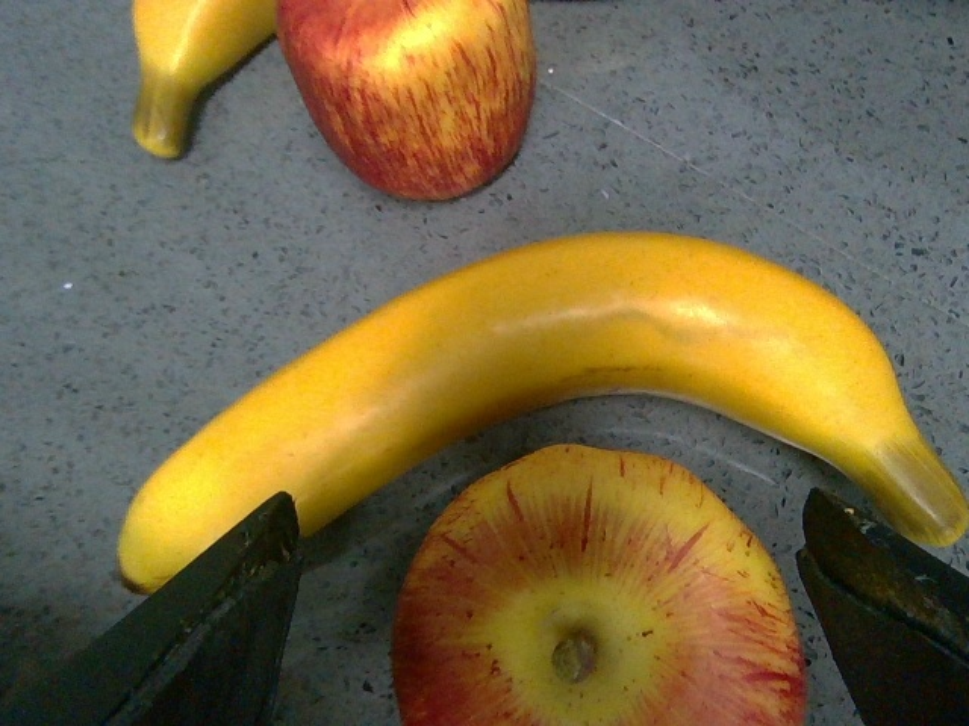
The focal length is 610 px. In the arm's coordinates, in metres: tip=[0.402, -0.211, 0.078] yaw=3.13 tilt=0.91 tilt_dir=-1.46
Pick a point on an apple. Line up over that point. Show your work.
Apple: pixel (415, 86)
Going straight down, the gripper lands at: (537, 498)
Offset right in the image ≈ -0.028 m
Offset up in the image ≈ 0.099 m
Image right, in the arm's axes = (cos(yaw), sin(yaw)) = (cos(3.13), sin(3.13)) = (-1.000, 0.012)
Image up, in the arm's axes = (-sin(yaw), cos(yaw)) = (-0.012, -1.000)
Move = offset right × image right + offset up × image up = -0.028 × (-1.000, 0.012) + 0.099 × (-0.012, -1.000) = (0.027, -0.099) m
Goal = tip + move = (0.402, -0.211) + (0.027, -0.099) = (0.429, -0.310) m
Distance to move = √(0.027² + (-0.099)²) = 0.103 m
Lined up before the move (within 0.02 m)? 0.103 ≥ 0.02, so no
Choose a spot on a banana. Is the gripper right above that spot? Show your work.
Banana: pixel (698, 321)
Going straight down, the gripper lands at: (537, 498)
Offset right in the image ≈ 0.035 m
Offset up in the image ≈ 0.041 m
Image right, in the arm's axes = (cos(yaw), sin(yaw)) = (cos(3.13), sin(3.13)) = (-1.000, 0.012)
Image up, in the arm's axes = (-sin(yaw), cos(yaw)) = (-0.012, -1.000)
Move = offset right × image right + offset up × image up = 0.035 × (-1.000, 0.012) + 0.041 × (-0.012, -1.000) = (-0.035, -0.041) m
Goal = tip + move = (0.402, -0.211) + (-0.035, -0.041) = (0.367, -0.252) m
Distance to move = √((-0.035)² + (-0.041)²) = 0.054 m
Lined up (within 0.02 m)? 0.054 ≥ 0.02, so no
